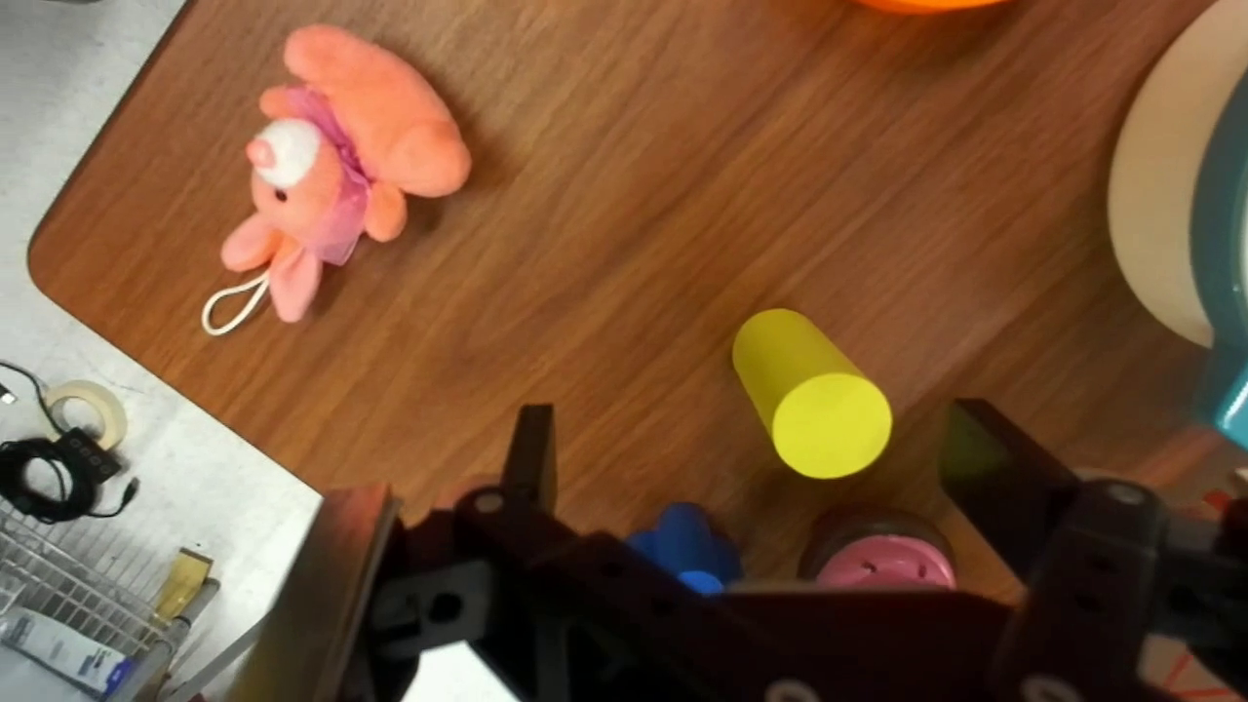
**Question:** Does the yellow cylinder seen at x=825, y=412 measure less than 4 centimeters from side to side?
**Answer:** yes

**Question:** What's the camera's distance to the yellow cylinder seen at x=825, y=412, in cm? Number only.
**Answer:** 17.7

